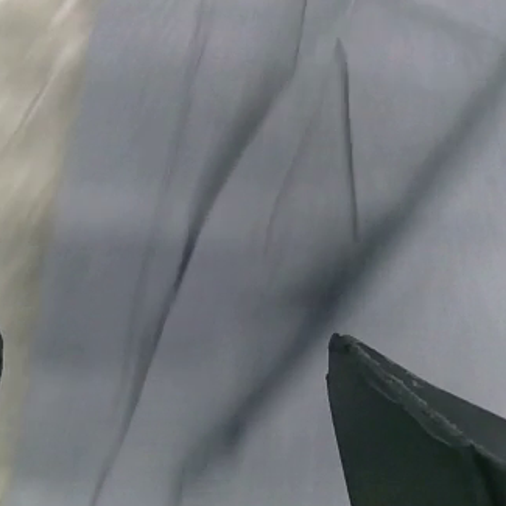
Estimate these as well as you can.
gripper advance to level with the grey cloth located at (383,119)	3.6 inches.
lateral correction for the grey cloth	Right.
